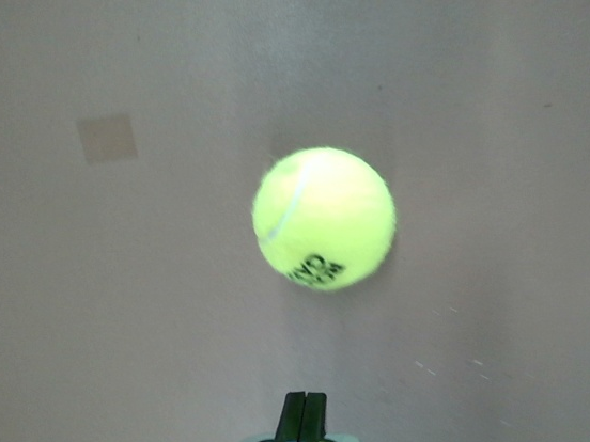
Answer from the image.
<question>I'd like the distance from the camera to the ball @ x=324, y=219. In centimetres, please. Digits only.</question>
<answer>17.3</answer>
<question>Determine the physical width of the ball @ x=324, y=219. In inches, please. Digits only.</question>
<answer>2.6</answer>
